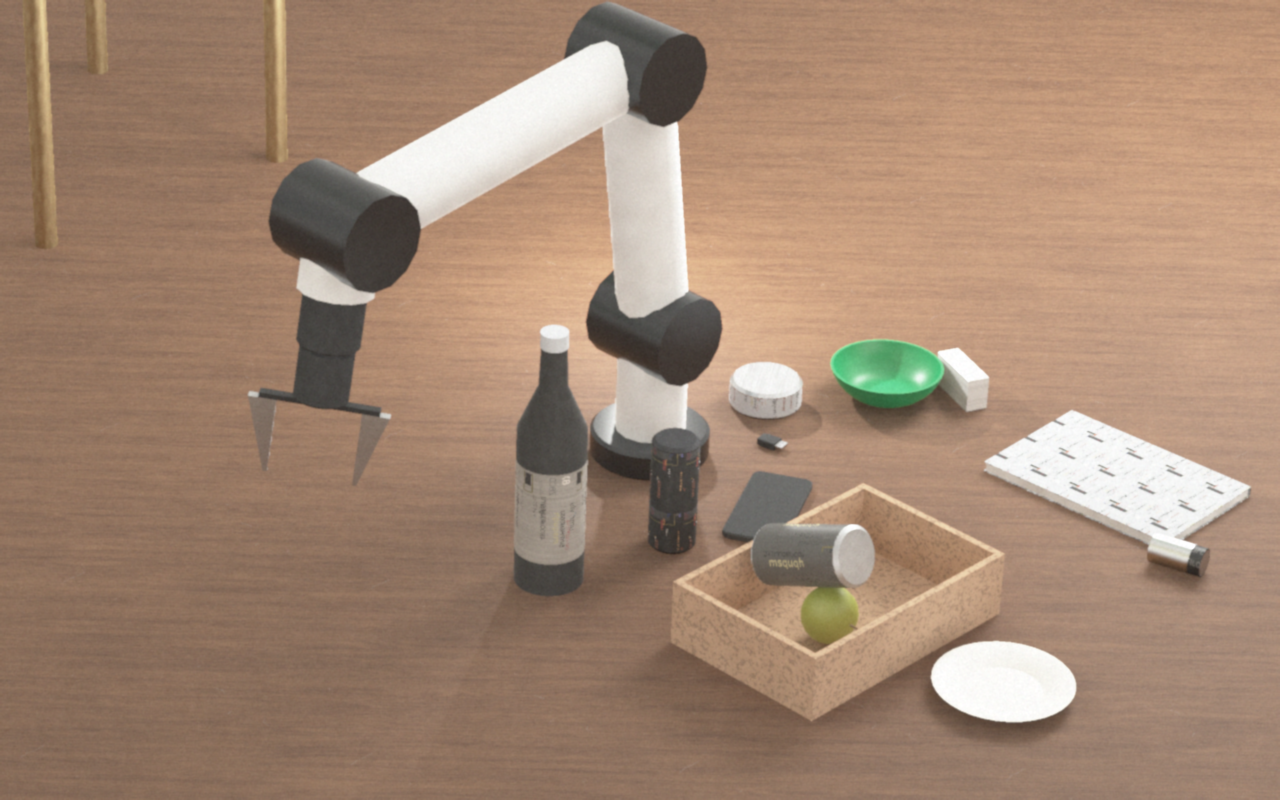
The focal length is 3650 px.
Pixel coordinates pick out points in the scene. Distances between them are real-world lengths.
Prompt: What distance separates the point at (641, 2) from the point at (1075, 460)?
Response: about 1.42 m

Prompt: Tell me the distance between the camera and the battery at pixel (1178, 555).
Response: about 3.98 m

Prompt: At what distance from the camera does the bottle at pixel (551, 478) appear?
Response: about 3.84 m

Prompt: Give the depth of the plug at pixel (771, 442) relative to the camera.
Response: about 4.20 m

